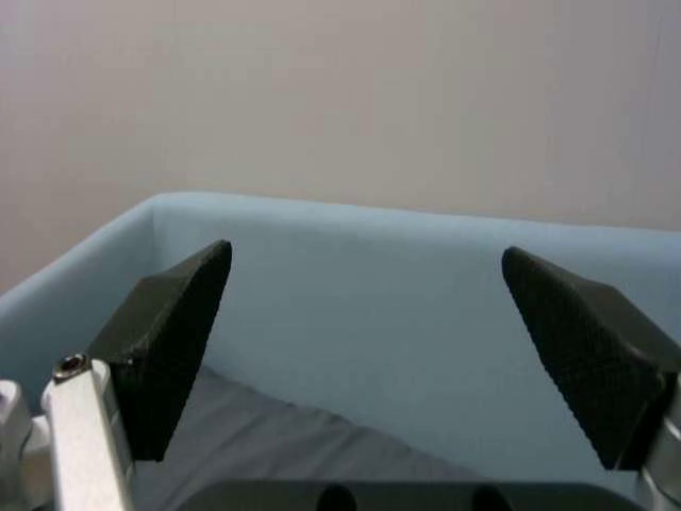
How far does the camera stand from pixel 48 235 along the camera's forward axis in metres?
1.364

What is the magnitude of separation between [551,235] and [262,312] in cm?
64.5

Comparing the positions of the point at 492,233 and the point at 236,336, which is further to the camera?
the point at 236,336

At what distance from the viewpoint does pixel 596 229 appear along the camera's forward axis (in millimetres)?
613

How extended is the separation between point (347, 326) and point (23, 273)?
1518 mm

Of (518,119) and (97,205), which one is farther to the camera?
(97,205)

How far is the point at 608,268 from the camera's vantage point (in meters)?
0.582

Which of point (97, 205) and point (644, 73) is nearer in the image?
point (644, 73)

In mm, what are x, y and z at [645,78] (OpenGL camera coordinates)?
(553, 241, -615)

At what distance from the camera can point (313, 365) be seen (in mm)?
838

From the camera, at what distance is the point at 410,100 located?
77.4 centimetres

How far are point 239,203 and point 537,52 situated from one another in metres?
0.704

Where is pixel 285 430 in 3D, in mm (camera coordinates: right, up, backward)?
(-108, -274, -726)

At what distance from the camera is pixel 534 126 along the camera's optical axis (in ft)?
2.275

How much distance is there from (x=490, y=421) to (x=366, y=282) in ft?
1.060

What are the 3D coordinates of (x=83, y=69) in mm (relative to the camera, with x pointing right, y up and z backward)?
(-837, 464, -1131)

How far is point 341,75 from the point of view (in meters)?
0.820

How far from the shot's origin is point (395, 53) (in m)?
0.767

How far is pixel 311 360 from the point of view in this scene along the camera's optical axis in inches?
32.97

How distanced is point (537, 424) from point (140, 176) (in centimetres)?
120.2

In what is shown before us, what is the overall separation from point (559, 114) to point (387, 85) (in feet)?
1.149
